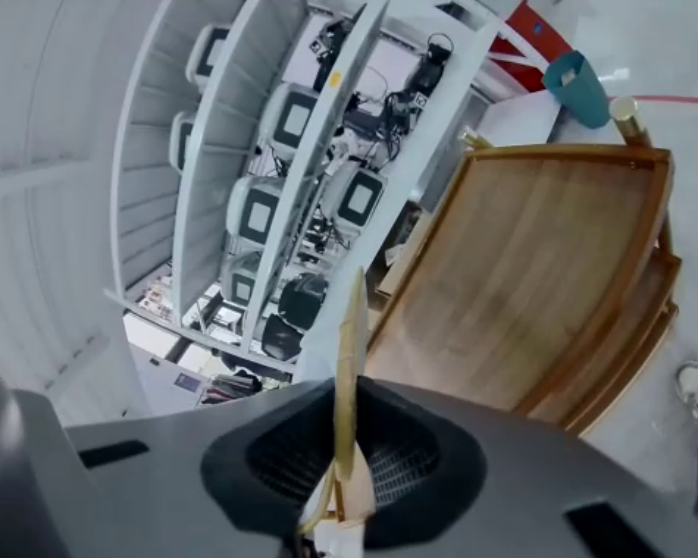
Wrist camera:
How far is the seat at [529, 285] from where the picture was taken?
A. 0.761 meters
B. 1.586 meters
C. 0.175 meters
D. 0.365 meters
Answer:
C
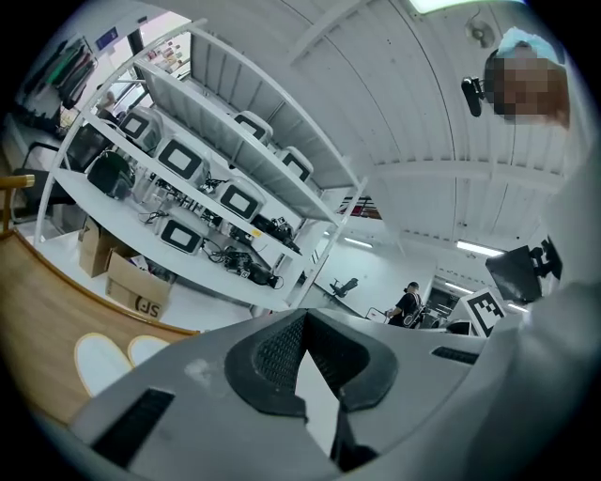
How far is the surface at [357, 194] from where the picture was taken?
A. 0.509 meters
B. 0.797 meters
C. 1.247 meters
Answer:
C
